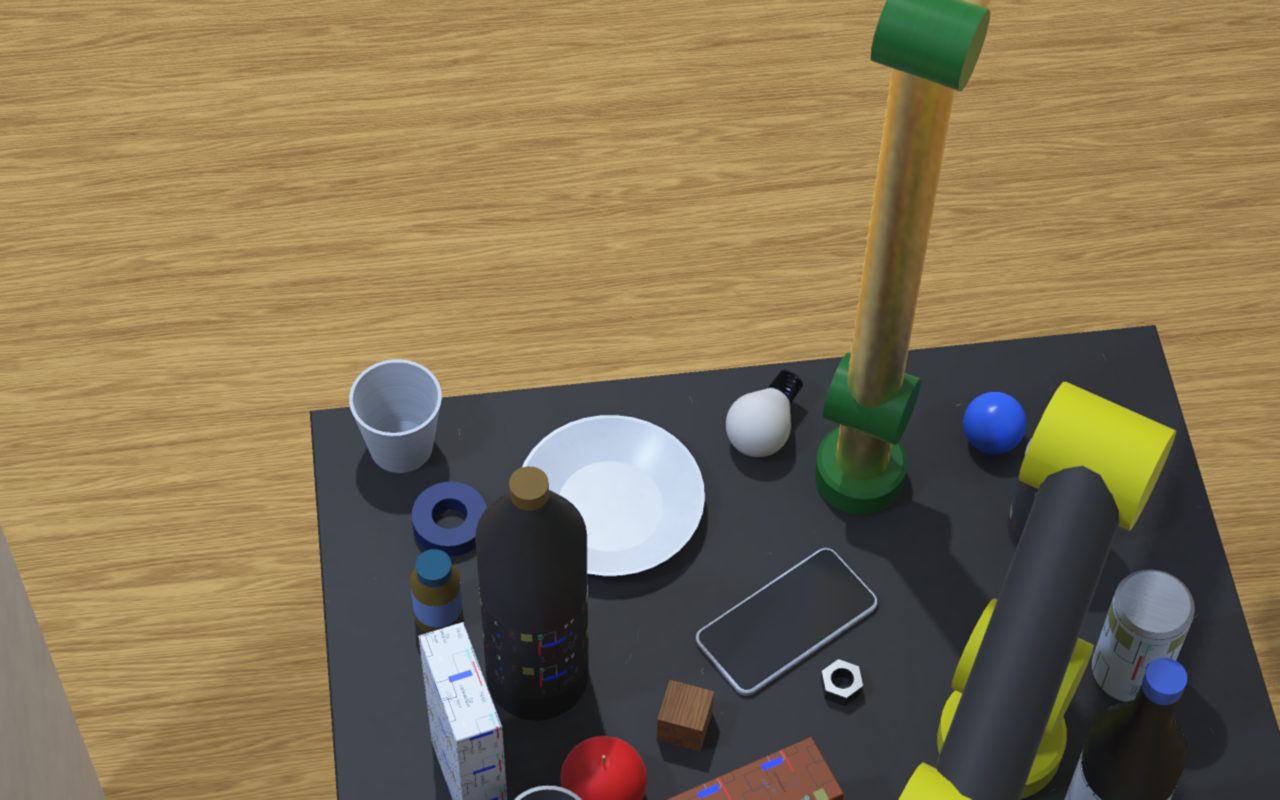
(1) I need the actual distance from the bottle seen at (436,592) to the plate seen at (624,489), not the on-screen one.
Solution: Roughly 0.22 m
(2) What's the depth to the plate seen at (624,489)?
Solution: Roughly 2.25 m
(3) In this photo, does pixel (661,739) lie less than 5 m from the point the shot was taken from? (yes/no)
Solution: Yes
